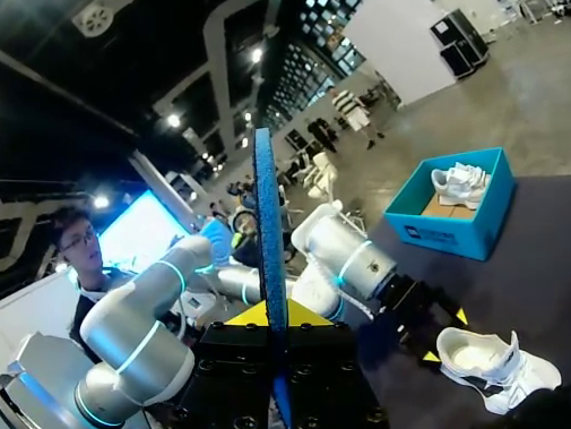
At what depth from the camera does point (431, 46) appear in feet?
11.65

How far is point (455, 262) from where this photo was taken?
1.732 feet

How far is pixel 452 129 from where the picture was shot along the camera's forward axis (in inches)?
103.24

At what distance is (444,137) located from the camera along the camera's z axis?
2.66m

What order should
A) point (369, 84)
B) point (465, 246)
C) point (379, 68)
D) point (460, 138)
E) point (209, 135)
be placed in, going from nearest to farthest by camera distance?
point (465, 246) < point (460, 138) < point (379, 68) < point (369, 84) < point (209, 135)

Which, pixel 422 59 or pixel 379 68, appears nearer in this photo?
pixel 422 59

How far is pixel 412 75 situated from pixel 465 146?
3.63 meters

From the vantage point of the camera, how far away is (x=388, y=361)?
46.0 centimetres

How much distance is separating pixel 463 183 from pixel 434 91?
5627 millimetres

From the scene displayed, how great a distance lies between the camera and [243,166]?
6.96 m

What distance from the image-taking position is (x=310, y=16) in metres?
5.12

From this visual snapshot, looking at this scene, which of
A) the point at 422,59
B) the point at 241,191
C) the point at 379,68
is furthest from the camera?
the point at 379,68

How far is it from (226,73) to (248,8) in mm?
2046

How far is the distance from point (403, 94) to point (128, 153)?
24.701 ft

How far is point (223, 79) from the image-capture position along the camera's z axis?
5891 millimetres

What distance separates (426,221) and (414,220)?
0.177ft

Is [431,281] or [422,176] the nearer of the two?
[431,281]

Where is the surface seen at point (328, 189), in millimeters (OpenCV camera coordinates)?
(513, -296, 2801)

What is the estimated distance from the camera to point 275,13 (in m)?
4.80

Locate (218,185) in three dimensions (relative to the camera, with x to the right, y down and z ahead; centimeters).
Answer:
(-194.0, -85.6, 672.0)

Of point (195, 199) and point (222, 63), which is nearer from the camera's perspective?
point (222, 63)

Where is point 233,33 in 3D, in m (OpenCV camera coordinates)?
(-1.302, -4.623, 4.691)

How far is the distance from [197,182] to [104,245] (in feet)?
18.01
